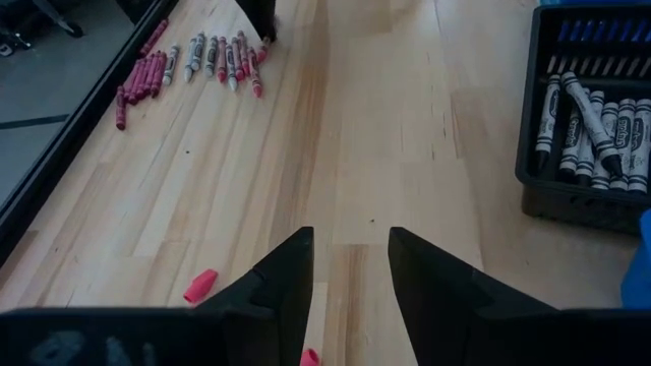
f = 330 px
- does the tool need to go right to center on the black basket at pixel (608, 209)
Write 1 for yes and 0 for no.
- 1
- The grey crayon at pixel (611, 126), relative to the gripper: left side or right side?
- right
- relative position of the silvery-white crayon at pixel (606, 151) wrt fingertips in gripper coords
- right by 15.6 centimetres, up by 0.8 centimetres and forward by 9.4 centimetres
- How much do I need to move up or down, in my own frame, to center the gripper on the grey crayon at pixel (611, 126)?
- up by 1.9 centimetres
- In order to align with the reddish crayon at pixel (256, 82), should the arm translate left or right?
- left
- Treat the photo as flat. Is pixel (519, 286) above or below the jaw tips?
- below
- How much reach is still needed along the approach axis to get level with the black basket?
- 5.0 centimetres
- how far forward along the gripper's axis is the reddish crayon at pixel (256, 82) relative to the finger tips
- 26.4 centimetres
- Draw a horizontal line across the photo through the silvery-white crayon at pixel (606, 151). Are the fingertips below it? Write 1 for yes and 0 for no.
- 1
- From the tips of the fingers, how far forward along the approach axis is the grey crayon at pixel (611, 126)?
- 11.6 centimetres
